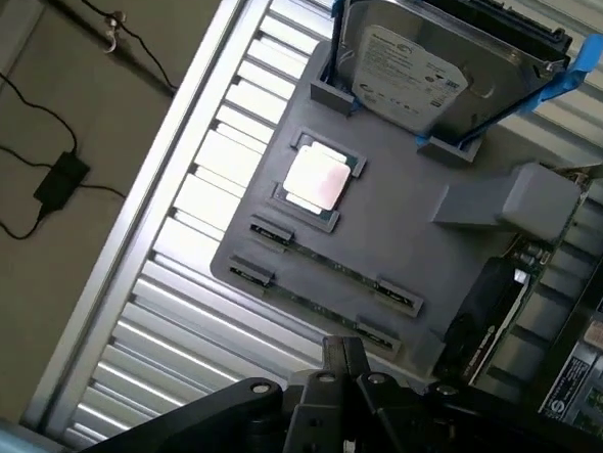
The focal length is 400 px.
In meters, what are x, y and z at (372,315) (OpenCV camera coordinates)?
(0.056, 0.071, 0.317)

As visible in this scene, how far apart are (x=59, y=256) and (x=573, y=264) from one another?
4.320 feet

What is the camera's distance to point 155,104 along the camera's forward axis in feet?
3.904

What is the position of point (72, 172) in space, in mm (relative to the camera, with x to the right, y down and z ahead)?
(-679, -160, 1198)

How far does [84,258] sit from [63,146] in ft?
1.111

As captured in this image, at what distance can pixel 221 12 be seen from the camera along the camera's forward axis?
0.328m

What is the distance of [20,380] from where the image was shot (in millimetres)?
1246

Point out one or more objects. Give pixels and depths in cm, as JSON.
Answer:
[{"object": "ram", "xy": [327, 270], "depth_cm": 31.8}, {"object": "bigger green card", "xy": [496, 302], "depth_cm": 24.4}, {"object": "grey tray", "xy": [413, 240], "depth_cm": 31.5}, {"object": "silver hard drive", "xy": [413, 72], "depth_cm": 21.9}, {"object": "square silver chip", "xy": [317, 179], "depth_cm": 30.3}]

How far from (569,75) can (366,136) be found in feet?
0.533

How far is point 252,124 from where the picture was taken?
329mm

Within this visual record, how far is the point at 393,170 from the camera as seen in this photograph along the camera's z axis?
12.38 inches

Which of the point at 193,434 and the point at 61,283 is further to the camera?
the point at 61,283

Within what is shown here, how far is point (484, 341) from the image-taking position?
24.2cm

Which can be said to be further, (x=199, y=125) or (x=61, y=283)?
(x=61, y=283)

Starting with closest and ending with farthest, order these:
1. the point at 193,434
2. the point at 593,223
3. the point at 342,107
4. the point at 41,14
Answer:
the point at 193,434 → the point at 342,107 → the point at 593,223 → the point at 41,14

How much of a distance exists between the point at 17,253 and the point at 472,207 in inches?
54.81

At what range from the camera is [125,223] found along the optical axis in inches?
13.12

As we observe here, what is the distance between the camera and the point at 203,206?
332 mm
